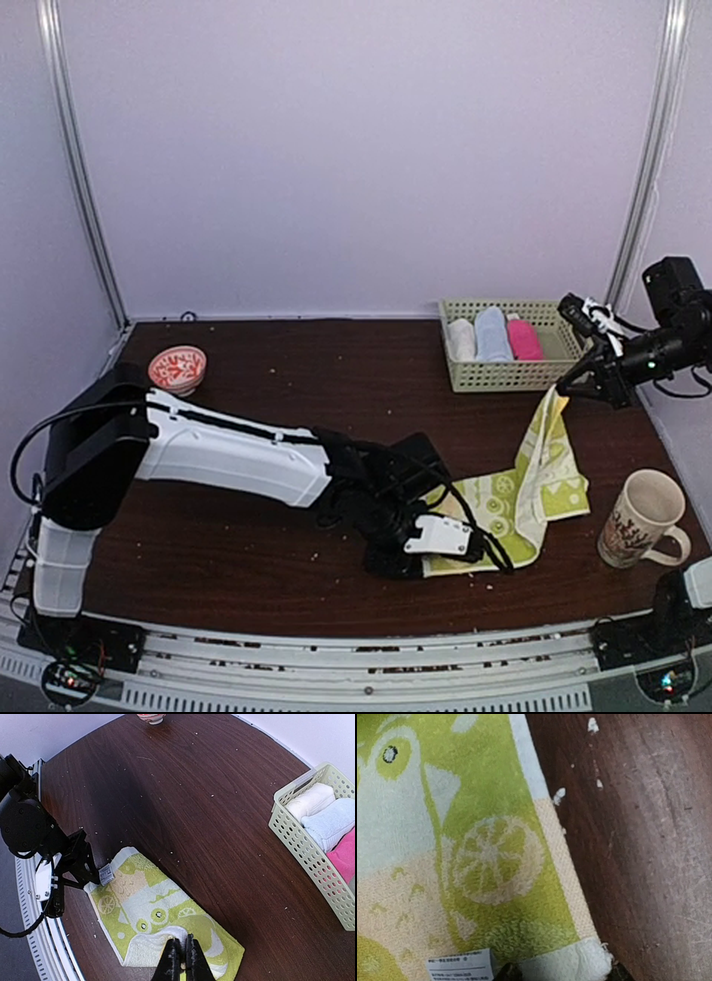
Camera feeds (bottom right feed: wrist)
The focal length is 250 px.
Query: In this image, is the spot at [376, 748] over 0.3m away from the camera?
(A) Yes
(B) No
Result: B
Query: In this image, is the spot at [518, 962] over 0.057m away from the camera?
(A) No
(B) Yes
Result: B
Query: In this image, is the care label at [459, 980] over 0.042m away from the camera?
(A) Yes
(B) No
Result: A
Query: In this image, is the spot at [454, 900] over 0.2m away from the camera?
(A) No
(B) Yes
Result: A
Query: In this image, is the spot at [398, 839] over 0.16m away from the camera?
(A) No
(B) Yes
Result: A
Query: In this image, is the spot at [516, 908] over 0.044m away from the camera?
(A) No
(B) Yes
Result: B
